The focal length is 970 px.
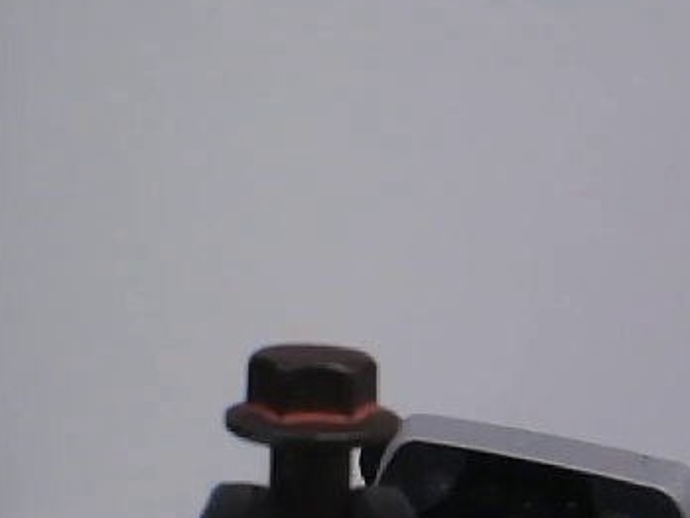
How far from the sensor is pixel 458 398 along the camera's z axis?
73.7cm

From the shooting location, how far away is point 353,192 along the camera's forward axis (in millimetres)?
780

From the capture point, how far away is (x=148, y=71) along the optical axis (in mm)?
841

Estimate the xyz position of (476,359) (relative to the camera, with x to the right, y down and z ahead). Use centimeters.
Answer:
(9.9, 7.6, 74.2)

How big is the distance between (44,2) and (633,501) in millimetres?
791

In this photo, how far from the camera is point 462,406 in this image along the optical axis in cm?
73.6

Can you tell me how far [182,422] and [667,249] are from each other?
0.400m

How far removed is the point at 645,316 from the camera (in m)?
0.696

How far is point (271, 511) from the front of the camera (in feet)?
0.336

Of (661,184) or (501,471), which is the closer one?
(501,471)

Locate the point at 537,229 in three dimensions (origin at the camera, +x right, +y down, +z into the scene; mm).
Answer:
(142, -22, 736)

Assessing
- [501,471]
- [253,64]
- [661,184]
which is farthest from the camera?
[253,64]

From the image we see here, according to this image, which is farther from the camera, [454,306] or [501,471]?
[454,306]

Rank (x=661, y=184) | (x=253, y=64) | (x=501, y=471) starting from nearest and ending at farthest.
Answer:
1. (x=501, y=471)
2. (x=661, y=184)
3. (x=253, y=64)

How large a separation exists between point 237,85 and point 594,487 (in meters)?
0.646

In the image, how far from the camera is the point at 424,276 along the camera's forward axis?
758mm

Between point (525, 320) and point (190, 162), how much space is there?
1.007ft

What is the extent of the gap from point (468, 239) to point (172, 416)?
0.284 m

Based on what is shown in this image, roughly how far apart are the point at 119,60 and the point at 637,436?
1.720 ft

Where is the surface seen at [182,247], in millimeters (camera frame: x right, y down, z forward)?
(-137, -10, 815)

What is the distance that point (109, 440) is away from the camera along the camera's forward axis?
812 millimetres

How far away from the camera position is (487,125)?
0.752 m

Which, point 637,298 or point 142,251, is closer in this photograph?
point 637,298
